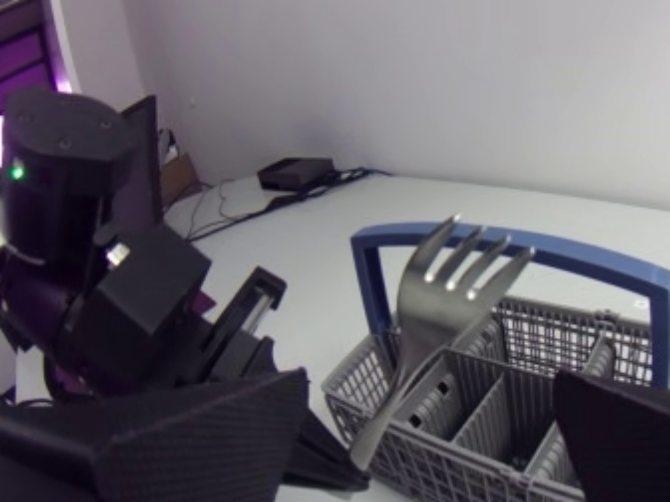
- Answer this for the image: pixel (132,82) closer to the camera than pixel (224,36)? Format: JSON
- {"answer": false}
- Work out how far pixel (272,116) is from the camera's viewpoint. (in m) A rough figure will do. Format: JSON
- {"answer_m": 1.4}
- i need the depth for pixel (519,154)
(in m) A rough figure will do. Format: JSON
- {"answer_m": 0.8}
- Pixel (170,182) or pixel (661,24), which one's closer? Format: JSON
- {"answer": "pixel (661,24)"}
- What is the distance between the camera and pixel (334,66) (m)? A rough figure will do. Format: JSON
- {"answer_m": 1.1}
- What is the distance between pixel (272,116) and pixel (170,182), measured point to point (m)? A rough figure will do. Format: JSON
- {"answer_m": 1.0}
